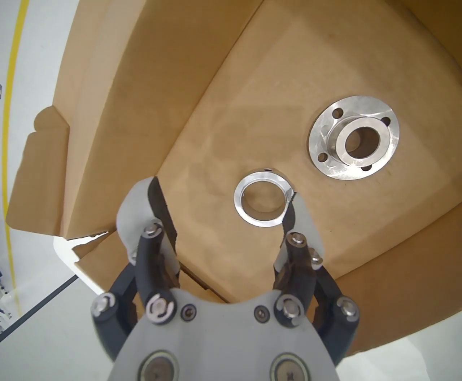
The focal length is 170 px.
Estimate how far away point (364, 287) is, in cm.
13.5
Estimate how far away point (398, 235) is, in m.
0.131
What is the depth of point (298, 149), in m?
0.132
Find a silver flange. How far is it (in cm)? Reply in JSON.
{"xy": [339, 138], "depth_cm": 10.2}
